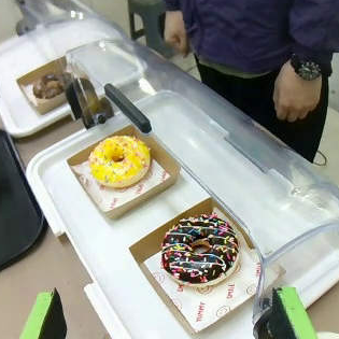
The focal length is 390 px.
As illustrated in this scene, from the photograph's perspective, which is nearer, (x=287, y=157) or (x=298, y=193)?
(x=298, y=193)

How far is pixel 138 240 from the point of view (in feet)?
1.572

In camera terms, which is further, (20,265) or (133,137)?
(133,137)

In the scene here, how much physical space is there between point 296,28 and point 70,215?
473 mm

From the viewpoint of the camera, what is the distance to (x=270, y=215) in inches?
12.50

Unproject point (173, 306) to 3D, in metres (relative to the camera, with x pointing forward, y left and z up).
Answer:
(0.433, -0.004, -0.158)

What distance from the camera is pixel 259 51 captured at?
0.719 meters

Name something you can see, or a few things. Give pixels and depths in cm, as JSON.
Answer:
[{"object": "brown donut", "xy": [48, 87], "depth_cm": 77.9}]

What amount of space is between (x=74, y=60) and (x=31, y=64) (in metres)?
0.479

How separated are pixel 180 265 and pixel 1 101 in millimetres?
578

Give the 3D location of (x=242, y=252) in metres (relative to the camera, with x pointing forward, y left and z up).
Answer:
(0.469, -0.090, -0.102)

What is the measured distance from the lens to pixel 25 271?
20.21 inches

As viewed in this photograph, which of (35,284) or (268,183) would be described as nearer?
(268,183)

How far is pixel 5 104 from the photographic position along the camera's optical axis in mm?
813

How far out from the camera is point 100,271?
1.608 ft

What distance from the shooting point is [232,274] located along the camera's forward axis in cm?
45.3

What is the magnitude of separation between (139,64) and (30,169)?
26.1 centimetres

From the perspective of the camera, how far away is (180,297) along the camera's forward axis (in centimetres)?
44.8
